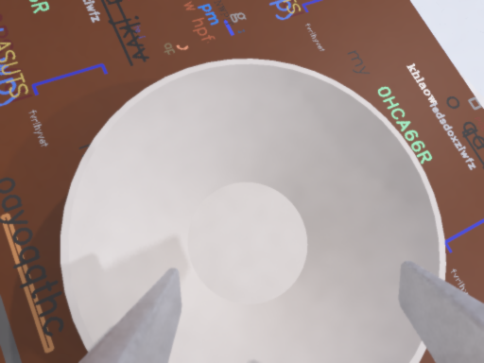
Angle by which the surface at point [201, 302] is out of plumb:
49 degrees
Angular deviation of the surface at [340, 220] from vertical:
48 degrees
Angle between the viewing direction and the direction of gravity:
19 degrees
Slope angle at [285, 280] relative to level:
0 degrees
